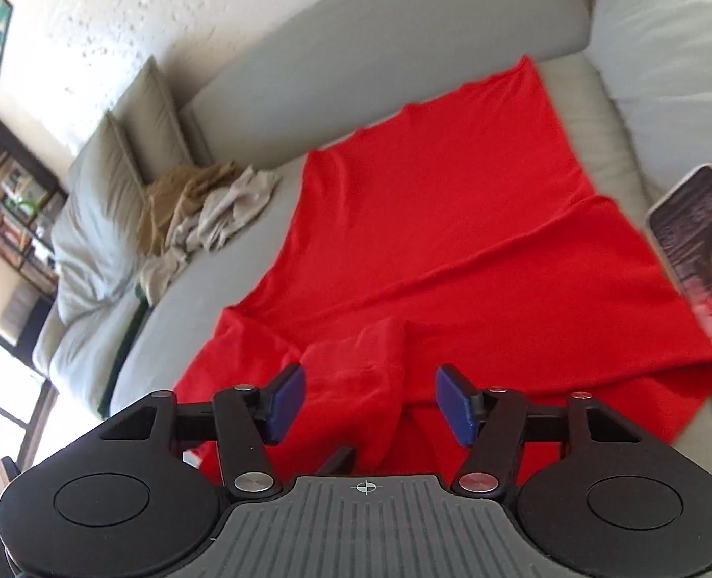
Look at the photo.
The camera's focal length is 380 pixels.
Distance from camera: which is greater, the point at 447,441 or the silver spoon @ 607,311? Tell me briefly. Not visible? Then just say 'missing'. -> missing
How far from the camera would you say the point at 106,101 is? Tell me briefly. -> 0.965 m or so.
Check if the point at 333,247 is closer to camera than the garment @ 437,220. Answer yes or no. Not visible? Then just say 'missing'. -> No
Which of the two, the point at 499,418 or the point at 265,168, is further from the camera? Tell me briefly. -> The point at 265,168, by depth.
